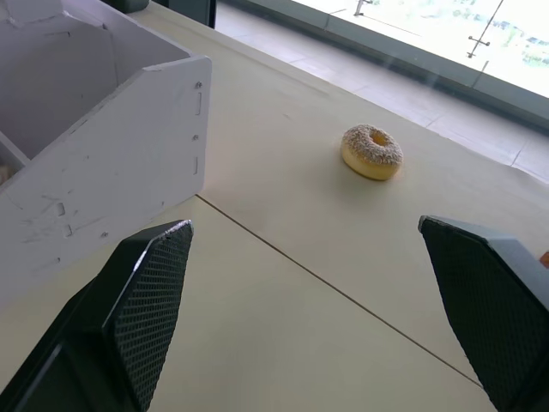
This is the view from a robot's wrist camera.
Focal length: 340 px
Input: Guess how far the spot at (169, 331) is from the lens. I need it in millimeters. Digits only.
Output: 80
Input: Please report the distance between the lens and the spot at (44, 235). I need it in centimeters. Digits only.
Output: 21.9
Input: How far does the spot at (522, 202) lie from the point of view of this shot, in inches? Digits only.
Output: 17.9
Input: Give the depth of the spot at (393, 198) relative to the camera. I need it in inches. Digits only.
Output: 15.6
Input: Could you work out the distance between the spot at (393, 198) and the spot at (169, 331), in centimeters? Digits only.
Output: 35.9
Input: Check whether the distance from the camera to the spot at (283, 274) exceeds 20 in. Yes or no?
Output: No
